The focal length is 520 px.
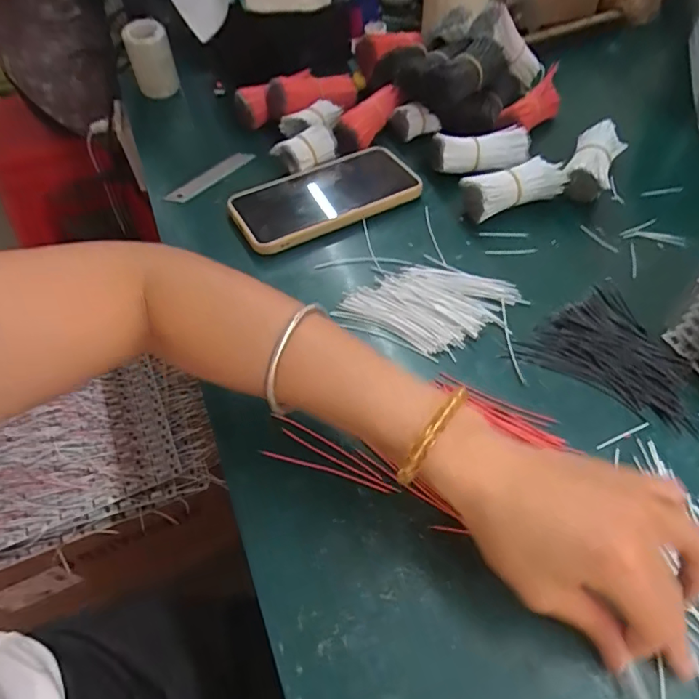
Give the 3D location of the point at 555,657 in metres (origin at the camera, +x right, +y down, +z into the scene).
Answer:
(0.102, 0.153, 0.254)

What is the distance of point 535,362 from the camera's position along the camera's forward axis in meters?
0.361

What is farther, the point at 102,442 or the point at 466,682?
the point at 102,442

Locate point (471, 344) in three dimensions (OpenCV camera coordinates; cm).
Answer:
(8.8, -0.3, 37.0)

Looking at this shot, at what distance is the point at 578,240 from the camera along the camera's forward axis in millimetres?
439

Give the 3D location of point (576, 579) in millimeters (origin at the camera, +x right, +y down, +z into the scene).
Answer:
(99, 100, 223)

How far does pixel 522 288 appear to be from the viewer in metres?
0.405

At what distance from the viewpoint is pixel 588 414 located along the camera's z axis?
0.338 meters

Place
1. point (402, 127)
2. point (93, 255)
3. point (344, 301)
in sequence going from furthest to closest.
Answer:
point (402, 127) → point (344, 301) → point (93, 255)

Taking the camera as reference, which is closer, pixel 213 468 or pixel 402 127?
pixel 402 127

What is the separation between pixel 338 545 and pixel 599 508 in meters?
0.136

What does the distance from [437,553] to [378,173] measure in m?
0.344

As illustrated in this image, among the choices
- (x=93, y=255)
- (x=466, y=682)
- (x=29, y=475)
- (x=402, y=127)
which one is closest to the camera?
(x=466, y=682)

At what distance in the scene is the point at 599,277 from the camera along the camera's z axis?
0.412m

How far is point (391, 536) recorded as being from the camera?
28.9cm

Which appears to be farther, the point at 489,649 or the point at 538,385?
the point at 538,385

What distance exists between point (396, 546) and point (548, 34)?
64.7 cm

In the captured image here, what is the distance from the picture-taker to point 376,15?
2.048ft

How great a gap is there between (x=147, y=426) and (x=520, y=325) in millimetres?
482

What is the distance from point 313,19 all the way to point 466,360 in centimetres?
40.3

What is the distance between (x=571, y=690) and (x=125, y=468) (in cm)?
52.7

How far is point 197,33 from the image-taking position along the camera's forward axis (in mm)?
610

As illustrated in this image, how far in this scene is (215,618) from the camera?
0.418 m
